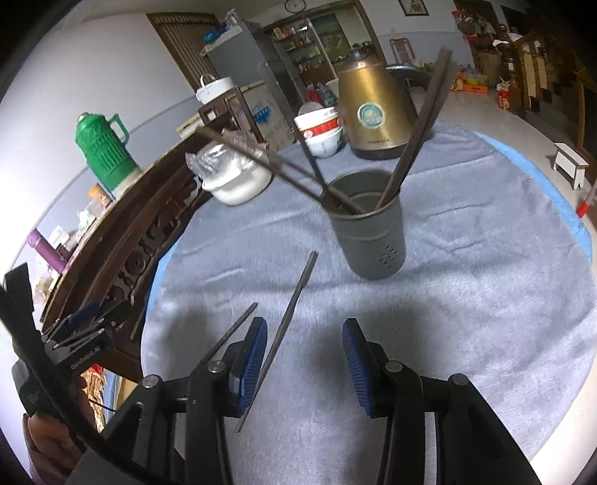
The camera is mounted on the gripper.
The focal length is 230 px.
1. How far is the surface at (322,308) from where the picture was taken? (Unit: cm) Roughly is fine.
26 centimetres
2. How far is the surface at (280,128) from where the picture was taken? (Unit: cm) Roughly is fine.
214 centimetres
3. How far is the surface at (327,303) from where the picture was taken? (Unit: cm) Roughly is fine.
26 centimetres
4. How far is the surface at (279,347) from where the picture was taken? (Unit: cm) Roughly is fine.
25 centimetres
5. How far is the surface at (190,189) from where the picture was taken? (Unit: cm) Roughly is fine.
64 centimetres
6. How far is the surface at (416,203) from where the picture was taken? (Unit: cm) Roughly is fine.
30 centimetres
